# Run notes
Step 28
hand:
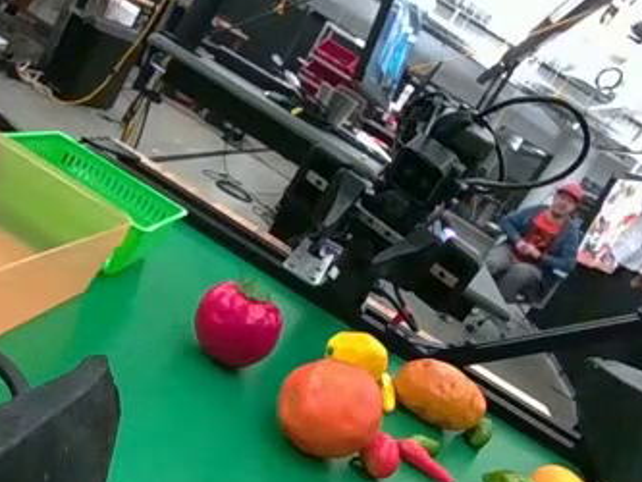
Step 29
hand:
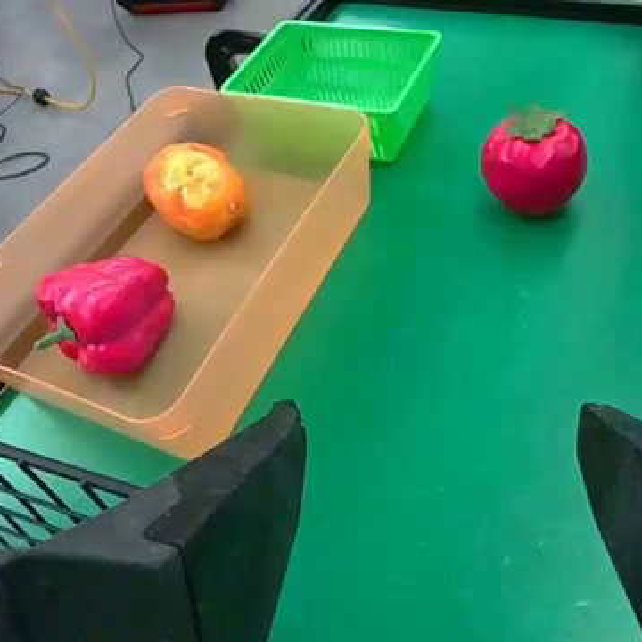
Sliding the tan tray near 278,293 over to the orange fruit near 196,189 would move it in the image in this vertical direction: up.
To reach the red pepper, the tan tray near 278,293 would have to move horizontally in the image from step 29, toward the left.
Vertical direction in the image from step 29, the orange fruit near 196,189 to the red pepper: down.
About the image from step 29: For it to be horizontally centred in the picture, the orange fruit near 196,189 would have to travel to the right.
